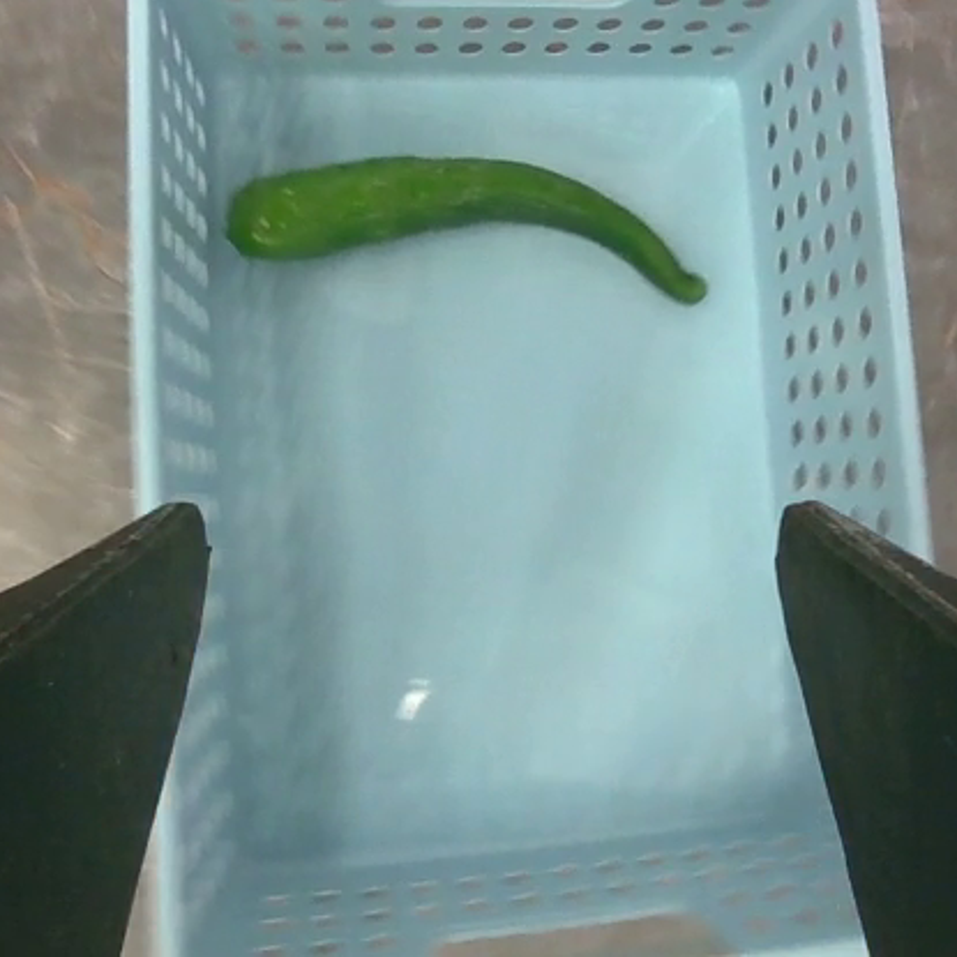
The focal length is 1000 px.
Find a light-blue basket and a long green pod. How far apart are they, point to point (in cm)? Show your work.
Light-blue basket: pixel (490, 448), depth ≈ 34.1 cm
Long green pod: pixel (326, 208), depth ≈ 31.6 cm
Gap in the image plane ≈ 9.3 cm
Depth gap = 34.1 - 31.6 = 2.5 cm
Distance = √(gap in the image plane² + depth gap²) = √(9.3² + 2.5²) = 9.6 cm
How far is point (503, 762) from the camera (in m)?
0.33
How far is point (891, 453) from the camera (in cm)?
28.2
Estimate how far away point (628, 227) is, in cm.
34.1
